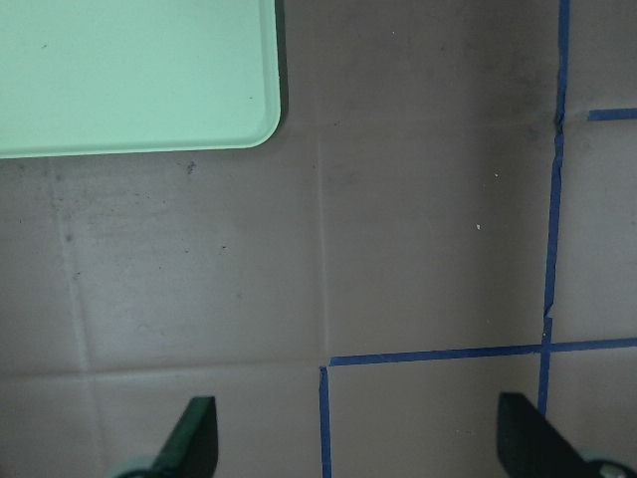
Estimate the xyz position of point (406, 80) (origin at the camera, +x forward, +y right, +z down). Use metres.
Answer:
(0.427, 0.080, -0.148)

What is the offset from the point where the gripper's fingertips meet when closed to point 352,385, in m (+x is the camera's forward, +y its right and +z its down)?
(0.333, 0.023, 0.097)

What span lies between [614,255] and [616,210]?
1.84 inches

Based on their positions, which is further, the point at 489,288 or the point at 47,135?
the point at 489,288

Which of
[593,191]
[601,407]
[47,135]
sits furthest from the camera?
[601,407]

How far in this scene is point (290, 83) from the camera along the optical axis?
42.3 centimetres

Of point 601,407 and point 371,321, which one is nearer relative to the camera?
point 371,321

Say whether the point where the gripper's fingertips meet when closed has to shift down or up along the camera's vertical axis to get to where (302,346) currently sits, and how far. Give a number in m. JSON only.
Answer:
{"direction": "down", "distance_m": 0.052}

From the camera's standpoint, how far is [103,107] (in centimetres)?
41.9

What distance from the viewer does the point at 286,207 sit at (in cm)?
44.8

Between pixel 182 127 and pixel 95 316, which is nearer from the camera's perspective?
pixel 182 127

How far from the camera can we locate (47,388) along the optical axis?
479 mm

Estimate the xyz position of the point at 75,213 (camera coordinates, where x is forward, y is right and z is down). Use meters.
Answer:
(0.441, -0.234, -0.026)

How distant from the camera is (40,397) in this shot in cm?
48.1

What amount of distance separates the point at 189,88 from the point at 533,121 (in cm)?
32.4

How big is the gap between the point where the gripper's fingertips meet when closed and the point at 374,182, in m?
0.311

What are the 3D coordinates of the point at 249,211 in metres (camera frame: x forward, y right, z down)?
(0.448, -0.068, -0.028)

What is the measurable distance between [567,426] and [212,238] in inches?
17.42

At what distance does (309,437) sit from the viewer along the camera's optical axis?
1.659ft

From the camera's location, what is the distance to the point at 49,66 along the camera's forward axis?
0.409 meters

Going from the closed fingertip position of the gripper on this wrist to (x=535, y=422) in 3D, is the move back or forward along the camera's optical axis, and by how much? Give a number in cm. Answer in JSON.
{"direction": "back", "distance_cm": 3.7}

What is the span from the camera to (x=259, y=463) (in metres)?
0.510

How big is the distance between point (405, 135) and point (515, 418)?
13.44 inches

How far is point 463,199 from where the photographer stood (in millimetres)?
454

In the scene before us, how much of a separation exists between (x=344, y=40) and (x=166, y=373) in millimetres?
374

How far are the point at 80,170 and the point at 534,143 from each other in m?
0.433

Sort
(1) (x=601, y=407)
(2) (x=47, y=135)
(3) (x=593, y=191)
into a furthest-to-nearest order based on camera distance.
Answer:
1. (1) (x=601, y=407)
2. (3) (x=593, y=191)
3. (2) (x=47, y=135)
